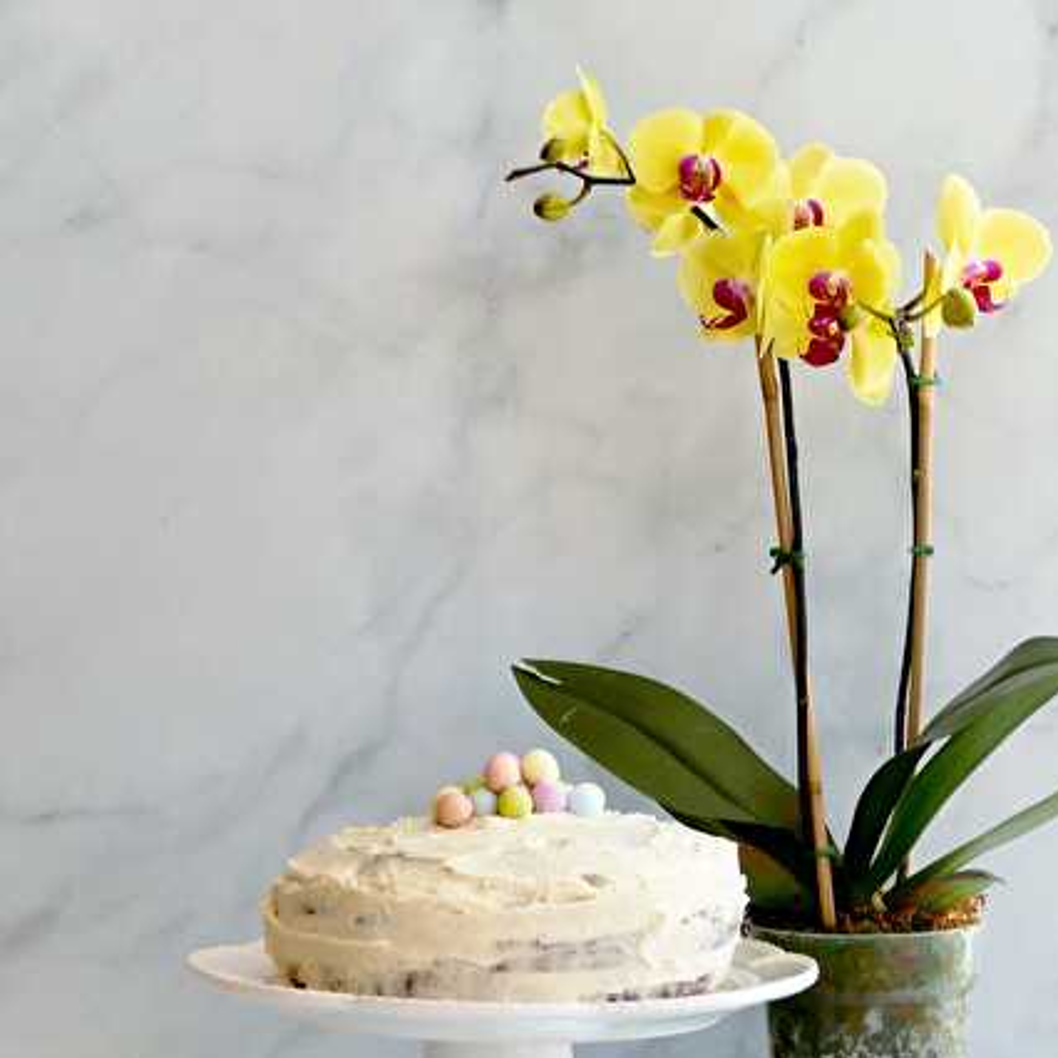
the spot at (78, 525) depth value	193.8 cm.
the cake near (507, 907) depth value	165.4 cm.
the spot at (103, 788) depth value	193.8 cm.
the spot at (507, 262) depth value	195.8 cm.
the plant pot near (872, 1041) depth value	178.5 cm.
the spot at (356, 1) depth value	194.7 cm.
